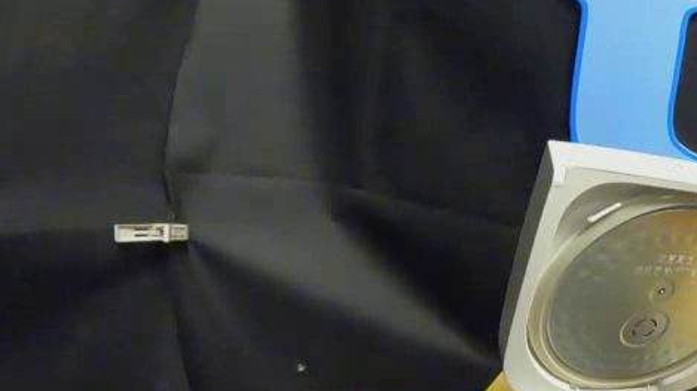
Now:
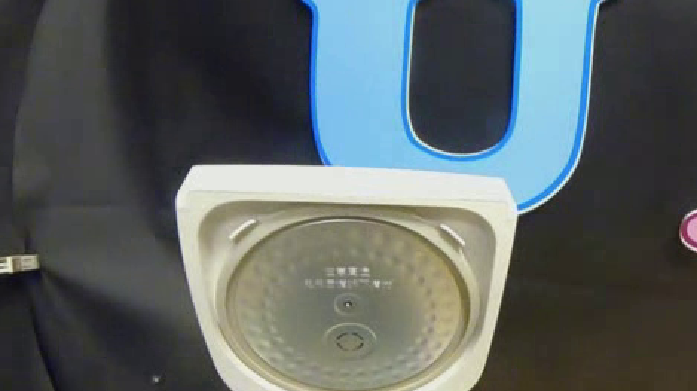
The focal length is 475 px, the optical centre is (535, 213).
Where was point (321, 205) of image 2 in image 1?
[682, 194]
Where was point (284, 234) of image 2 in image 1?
[642, 218]
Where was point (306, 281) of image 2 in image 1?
[638, 267]
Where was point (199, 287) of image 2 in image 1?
[538, 267]
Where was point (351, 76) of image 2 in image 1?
[618, 75]
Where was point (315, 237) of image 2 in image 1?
[665, 224]
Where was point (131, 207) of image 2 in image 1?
[310, 182]
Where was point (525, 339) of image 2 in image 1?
out of view
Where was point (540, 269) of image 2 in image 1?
out of view
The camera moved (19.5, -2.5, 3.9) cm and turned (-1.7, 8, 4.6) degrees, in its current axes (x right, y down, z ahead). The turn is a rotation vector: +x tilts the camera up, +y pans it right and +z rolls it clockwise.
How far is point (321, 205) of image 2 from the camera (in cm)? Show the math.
In image 1: (682, 194)
Lens distortion: too large to triangulate
Depth ≈ 29.0 cm
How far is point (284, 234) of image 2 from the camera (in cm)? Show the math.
In image 1: (642, 218)
Lens distortion: too large to triangulate
Depth ≈ 28.8 cm
